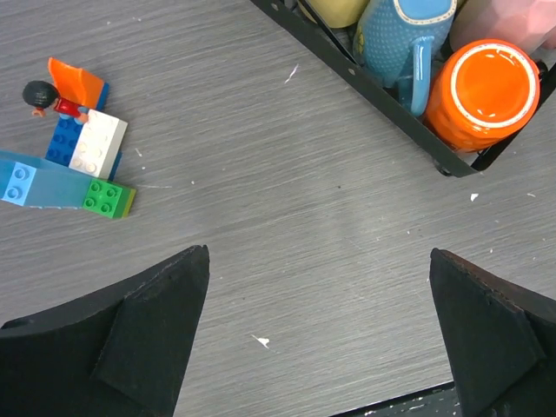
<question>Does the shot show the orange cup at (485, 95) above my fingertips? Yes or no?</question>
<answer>yes</answer>
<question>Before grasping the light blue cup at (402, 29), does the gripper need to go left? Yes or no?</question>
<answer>no</answer>
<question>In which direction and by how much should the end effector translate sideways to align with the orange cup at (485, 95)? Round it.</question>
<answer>right: 13 centimetres</answer>
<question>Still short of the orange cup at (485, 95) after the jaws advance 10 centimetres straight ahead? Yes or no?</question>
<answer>yes</answer>
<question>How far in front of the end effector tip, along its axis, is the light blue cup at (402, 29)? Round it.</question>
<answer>22 centimetres</answer>
